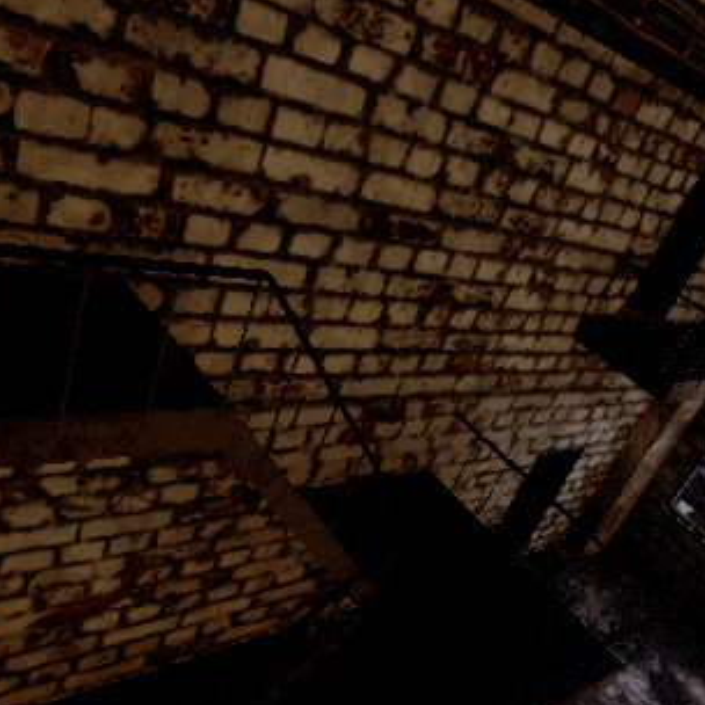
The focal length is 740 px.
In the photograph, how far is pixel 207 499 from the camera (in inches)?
256

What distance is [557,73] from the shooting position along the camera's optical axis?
6.21 meters

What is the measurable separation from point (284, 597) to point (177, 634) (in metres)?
1.26

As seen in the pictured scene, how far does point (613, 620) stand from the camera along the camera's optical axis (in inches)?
421

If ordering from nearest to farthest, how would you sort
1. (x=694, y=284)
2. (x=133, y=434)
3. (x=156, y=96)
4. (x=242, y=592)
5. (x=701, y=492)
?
(x=133, y=434) → (x=156, y=96) → (x=242, y=592) → (x=694, y=284) → (x=701, y=492)

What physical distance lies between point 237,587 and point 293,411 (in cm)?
221

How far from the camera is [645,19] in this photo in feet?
20.8

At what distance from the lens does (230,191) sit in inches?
200

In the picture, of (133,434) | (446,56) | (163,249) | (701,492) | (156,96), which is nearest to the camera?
(133,434)

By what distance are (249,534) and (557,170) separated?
4434mm

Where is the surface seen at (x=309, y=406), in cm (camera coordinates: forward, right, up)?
(663, -37, -52)

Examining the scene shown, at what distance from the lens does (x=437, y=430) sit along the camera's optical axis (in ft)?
26.3

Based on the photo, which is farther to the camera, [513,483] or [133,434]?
[513,483]

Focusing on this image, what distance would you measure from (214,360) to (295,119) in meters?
1.81

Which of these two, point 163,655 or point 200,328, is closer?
point 200,328

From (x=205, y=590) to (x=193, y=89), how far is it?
183 inches

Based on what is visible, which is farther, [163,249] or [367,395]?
[367,395]

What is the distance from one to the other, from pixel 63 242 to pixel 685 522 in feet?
33.9

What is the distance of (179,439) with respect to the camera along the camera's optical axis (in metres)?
3.97

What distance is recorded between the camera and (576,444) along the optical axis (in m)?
10.3

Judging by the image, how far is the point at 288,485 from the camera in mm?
4695

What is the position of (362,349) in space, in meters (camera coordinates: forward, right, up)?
(6.63, 0.11, -0.01)

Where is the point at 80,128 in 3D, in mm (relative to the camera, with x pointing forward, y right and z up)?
(4377, -1451, 1161)
